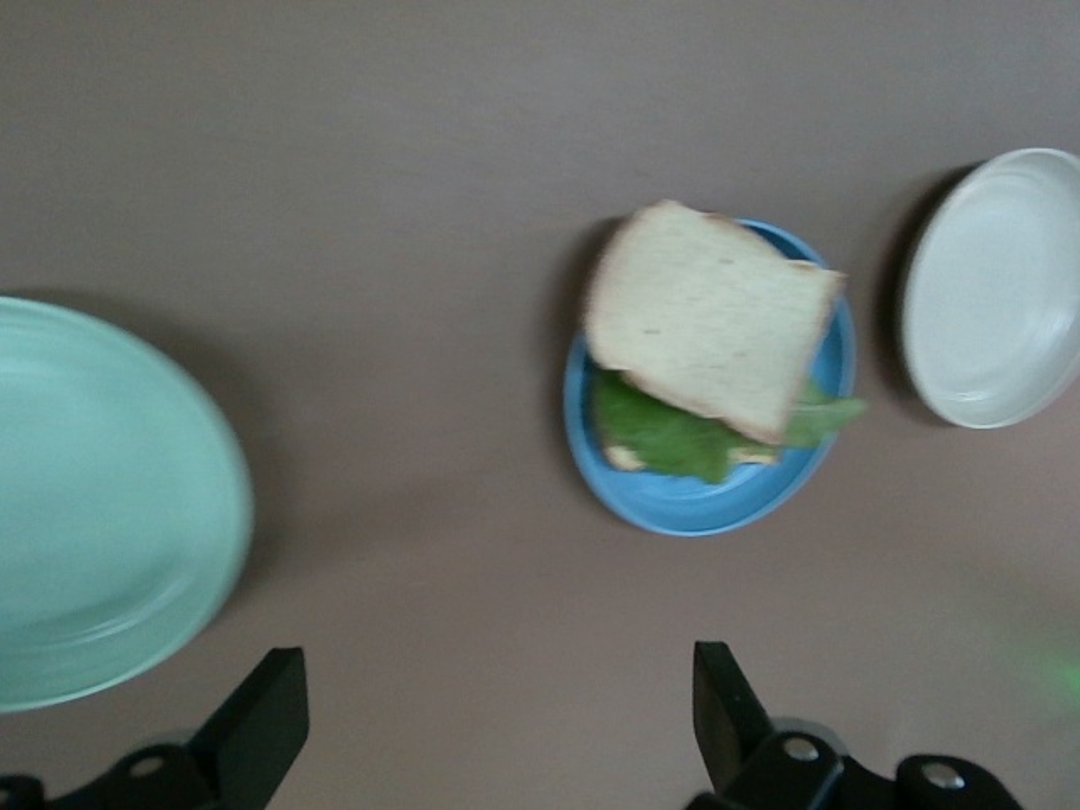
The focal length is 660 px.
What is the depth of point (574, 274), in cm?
38.5
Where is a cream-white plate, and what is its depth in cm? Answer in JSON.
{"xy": [999, 287], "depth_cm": 49.1}
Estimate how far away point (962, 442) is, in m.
0.525
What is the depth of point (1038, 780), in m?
0.682
